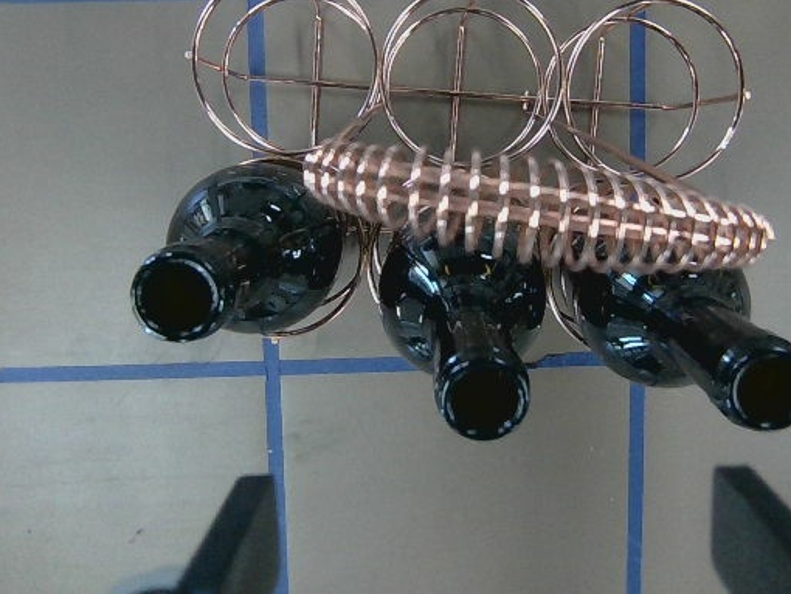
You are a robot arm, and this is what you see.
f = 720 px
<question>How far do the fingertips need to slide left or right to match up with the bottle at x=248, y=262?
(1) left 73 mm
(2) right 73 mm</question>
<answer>1</answer>
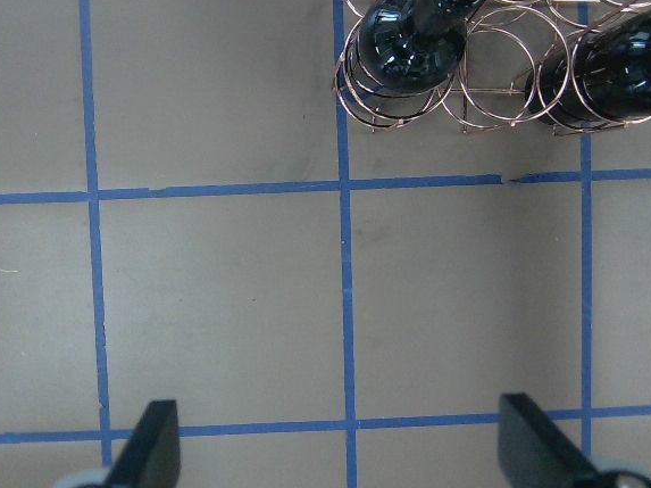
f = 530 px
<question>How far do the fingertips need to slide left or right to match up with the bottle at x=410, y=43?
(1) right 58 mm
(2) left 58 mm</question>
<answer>1</answer>
